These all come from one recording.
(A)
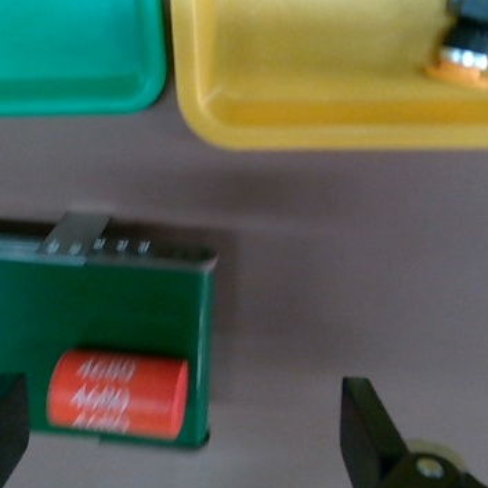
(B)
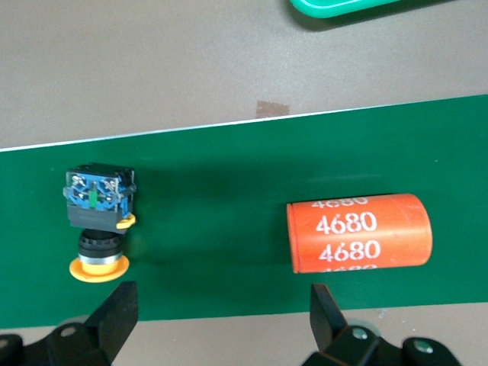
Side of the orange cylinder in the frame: right.
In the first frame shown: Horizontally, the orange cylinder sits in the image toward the left.
